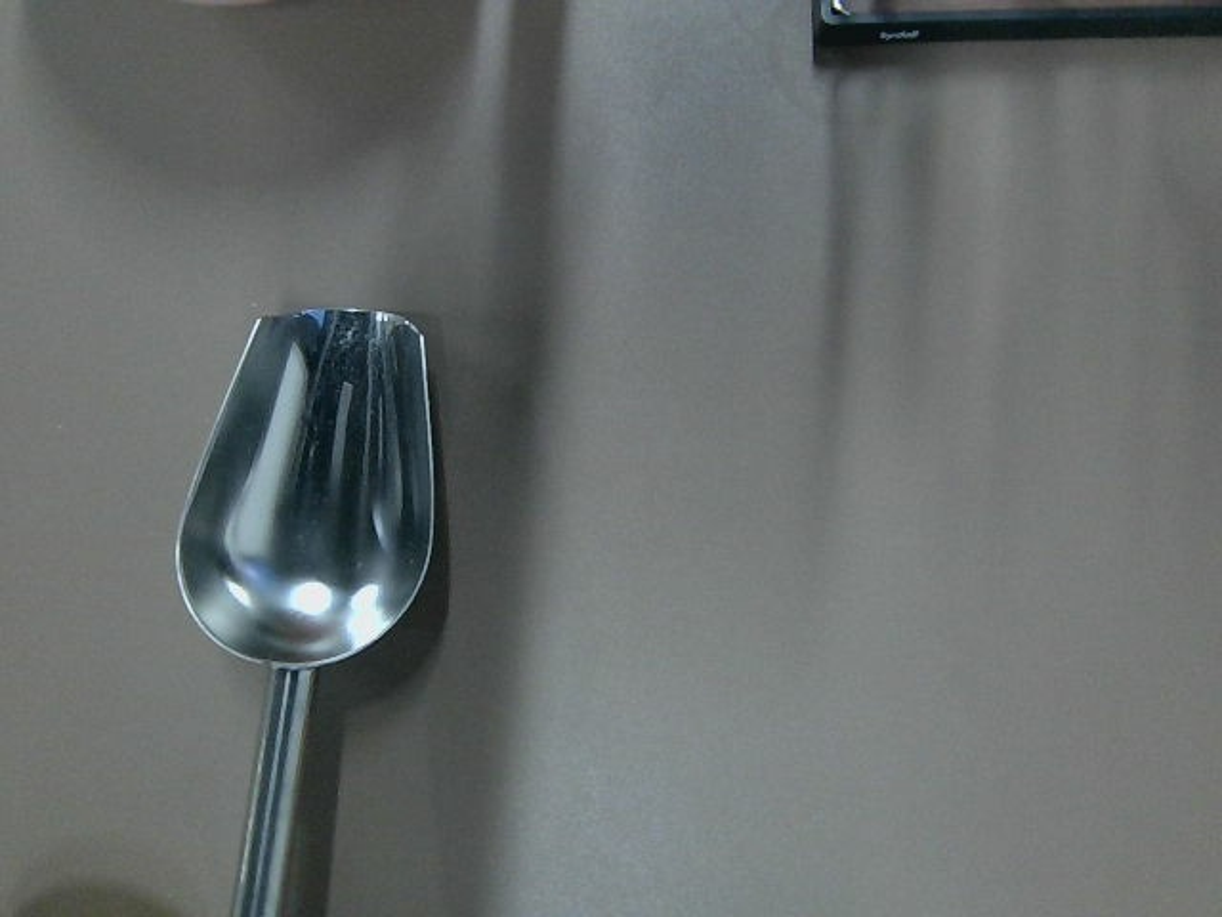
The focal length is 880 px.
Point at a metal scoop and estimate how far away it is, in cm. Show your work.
Position in the image: (308, 520)
Endpoints: (178, 569), (379, 637)
Size in pixels = √((379 - 178)² + (637 - 569)²) = 212 px
Actual size ≈ 7.8 cm
Distance = focal length × actual size / size in pixels = 880 × 7.8 / 212 = 32.4 cm
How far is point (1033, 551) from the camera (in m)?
0.36
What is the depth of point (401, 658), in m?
0.36
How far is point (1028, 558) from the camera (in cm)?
35.6
